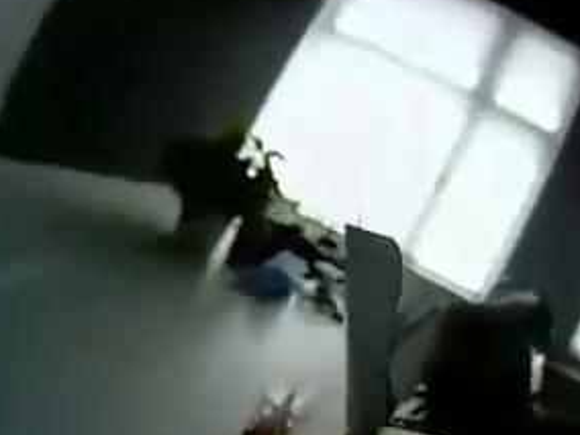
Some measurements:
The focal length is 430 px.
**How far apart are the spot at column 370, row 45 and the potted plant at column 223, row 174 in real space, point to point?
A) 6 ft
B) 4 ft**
A

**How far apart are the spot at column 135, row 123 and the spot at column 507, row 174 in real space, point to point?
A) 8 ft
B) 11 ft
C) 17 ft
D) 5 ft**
A

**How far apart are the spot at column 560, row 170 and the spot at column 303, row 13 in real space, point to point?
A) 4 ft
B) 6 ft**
B

